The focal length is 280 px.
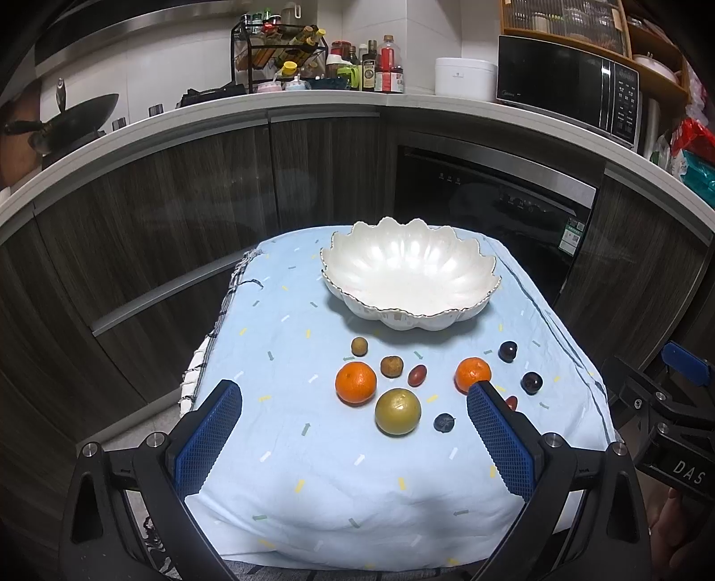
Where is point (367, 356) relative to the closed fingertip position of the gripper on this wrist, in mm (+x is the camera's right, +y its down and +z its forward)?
(22, 33, 221)

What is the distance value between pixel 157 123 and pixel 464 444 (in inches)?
28.22

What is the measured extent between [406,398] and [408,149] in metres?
0.741

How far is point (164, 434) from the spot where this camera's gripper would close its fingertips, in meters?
0.088

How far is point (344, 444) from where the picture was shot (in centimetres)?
25.8

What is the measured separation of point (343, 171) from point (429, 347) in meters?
0.599

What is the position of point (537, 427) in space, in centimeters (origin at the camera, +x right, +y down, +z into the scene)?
(22.0, 14.5, 24.4)

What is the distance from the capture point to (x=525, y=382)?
28.8cm

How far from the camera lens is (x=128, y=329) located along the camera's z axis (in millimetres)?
530

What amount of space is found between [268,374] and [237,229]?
17.65 inches

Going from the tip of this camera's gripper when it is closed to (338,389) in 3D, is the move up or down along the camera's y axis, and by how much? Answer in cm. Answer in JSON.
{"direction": "down", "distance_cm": 5.7}

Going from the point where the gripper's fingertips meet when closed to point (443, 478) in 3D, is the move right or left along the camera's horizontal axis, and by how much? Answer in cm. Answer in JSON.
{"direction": "right", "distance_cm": 9.2}

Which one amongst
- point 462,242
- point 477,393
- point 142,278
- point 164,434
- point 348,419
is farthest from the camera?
point 142,278

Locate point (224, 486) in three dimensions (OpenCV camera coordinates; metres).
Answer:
(-0.129, 0.184, 0.212)

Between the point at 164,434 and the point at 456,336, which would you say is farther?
the point at 456,336

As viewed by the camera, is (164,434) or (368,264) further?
(368,264)

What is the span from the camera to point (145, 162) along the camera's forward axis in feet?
1.275

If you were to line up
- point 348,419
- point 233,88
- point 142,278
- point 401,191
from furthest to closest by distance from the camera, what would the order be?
1. point 401,191
2. point 233,88
3. point 142,278
4. point 348,419

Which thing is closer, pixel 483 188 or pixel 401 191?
pixel 483 188

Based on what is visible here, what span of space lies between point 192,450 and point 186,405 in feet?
0.931

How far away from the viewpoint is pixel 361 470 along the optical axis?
23.5cm

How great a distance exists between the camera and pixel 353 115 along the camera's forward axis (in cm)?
64.1

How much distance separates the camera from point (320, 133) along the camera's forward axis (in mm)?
619

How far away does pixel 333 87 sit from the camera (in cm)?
64.2

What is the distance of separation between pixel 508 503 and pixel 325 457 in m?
0.198

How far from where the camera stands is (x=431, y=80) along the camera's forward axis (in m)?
0.732

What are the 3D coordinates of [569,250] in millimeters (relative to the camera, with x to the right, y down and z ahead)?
(506, -127, 476)
